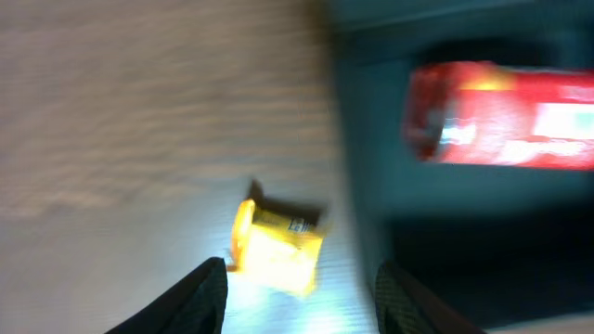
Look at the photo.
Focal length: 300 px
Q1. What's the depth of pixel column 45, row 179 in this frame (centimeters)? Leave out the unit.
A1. 24.1

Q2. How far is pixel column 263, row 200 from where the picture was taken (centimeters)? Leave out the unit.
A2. 24.5

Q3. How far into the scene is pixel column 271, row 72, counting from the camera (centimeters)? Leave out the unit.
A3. 23.3

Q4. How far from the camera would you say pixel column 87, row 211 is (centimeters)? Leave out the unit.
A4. 24.5

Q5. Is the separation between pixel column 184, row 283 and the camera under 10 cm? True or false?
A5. true

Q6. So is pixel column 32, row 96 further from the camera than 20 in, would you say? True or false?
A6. false

